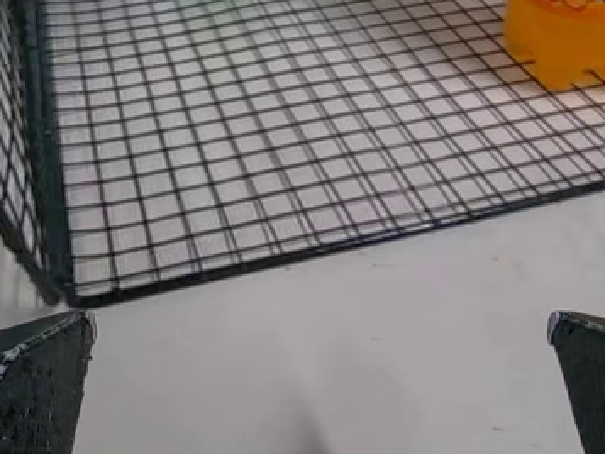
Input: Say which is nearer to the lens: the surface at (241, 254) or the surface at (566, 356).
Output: The surface at (566, 356).
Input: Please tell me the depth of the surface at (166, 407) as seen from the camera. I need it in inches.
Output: Approx. 6.6 inches.
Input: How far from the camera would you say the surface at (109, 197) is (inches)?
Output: Approx. 9.1 inches.
